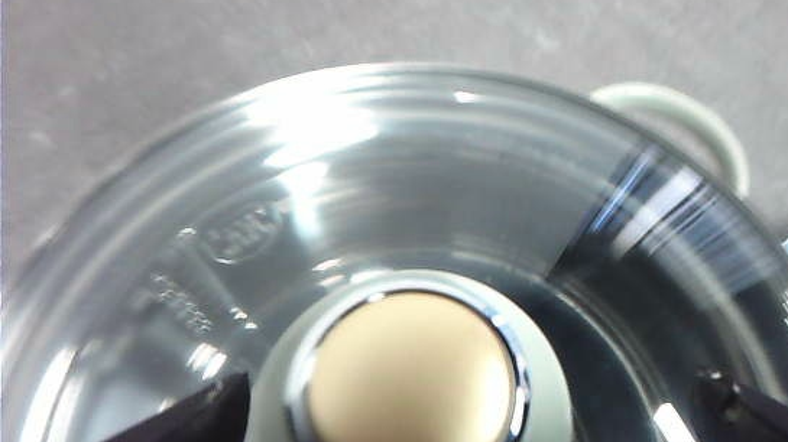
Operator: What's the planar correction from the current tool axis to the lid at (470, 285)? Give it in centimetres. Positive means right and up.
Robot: [-0.1, 1.7]
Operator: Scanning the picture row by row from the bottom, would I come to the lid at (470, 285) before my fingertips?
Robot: no
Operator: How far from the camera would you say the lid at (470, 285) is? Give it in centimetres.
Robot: 13.9
